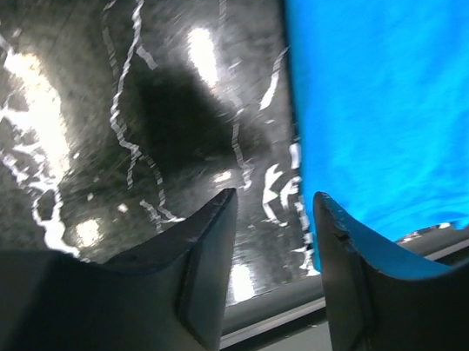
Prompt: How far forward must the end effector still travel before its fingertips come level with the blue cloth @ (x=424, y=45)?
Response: The forward distance from the fingertips along the approach axis to the blue cloth @ (x=424, y=45) is 4 in.

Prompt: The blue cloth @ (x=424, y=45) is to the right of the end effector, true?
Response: Yes

